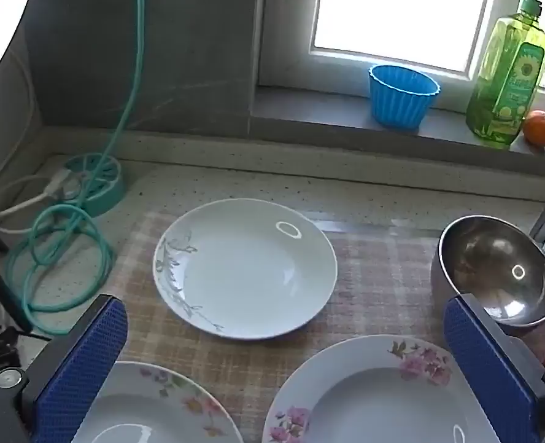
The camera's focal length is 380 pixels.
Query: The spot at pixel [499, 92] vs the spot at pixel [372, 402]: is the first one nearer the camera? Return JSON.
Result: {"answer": false}
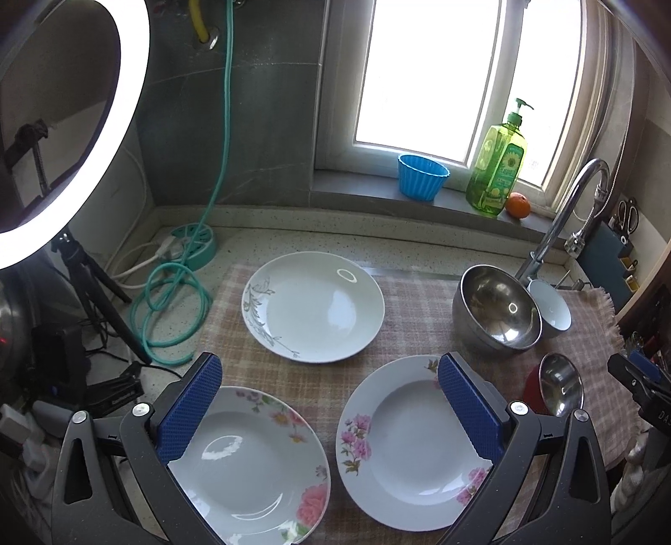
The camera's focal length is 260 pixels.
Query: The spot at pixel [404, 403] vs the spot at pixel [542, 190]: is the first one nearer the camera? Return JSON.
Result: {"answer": true}
